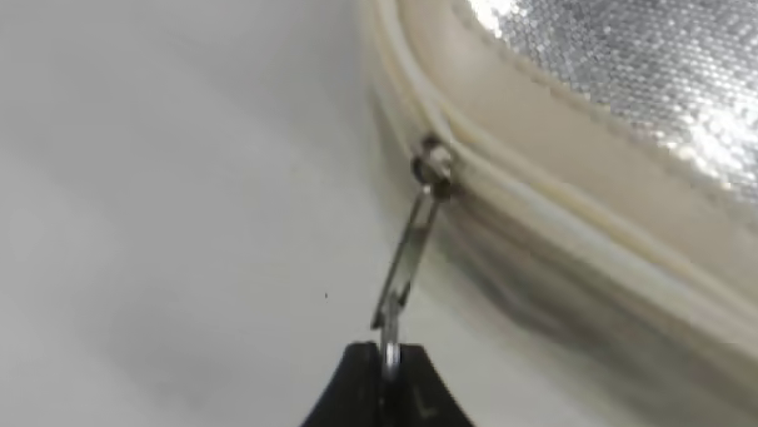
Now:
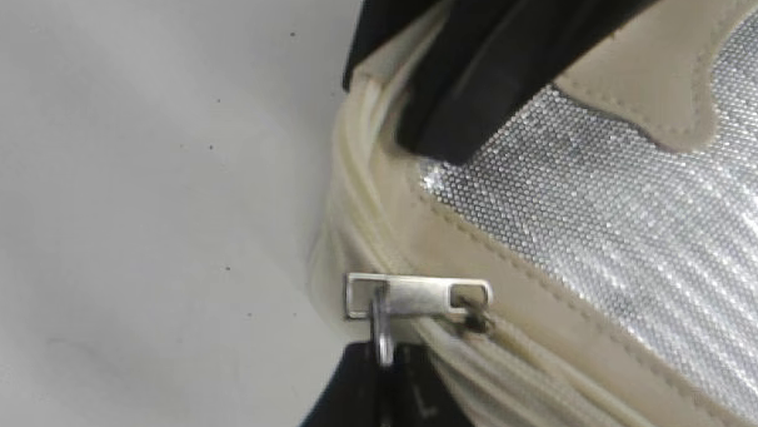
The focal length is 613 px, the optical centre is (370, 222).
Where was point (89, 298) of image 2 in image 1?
[187, 347]
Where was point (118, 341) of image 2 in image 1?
[222, 390]
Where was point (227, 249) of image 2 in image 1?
[322, 278]
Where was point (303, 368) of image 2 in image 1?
hidden
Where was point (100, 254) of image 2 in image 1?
[193, 299]
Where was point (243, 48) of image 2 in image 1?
[312, 58]
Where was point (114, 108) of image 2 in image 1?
[189, 143]
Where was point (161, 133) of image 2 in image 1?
[240, 162]
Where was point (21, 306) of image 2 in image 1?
[121, 363]
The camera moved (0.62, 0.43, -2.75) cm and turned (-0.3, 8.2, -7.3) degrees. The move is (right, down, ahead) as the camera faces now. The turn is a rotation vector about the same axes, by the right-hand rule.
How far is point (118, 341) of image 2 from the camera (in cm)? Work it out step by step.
In image 1: (222, 390)
Lens distortion: small
Corrected for the turn = (222, 390) rotated by (0.3, -8.2, 7.3) degrees = (104, 368)
Parallax in y = 368 - 341 = 27 px
Pixels from centre = 368 - 222 = 146 px
Depth = (focal length × move down - pixels from centre × move ahead) / parallax = (613 × 0.43 - 146 × (-2.75)) / 27 = (263.59 - (-401.5)) / 27 = 665.09 / 27 = 24.6 cm
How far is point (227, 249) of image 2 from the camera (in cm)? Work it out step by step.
In image 1: (322, 278)
Lens distortion: small
Corrected for the turn = (322, 278) rotated by (0.3, -8.2, 7.3) degrees = (226, 264)
Parallax in y = 264 - 249 = 15 px
Pixels from centre = 264 - 222 = 42 px
Depth = (focal length × move down - pixels from centre × move ahead) / parallax = (613 × 0.43 - 42 × (-2.75)) / 15 = (263.59 - (-115.5)) / 15 = 379.09 / 15 = 25.3 cm
